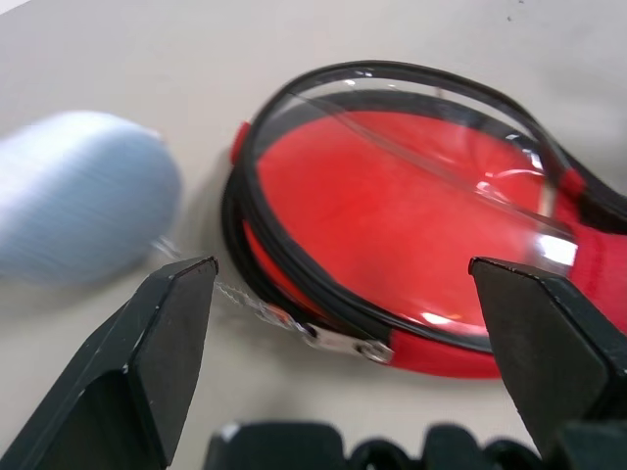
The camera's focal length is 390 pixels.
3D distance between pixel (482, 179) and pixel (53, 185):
18.7 centimeters
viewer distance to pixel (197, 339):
8.7 centimeters
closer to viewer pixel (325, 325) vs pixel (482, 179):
pixel (325, 325)
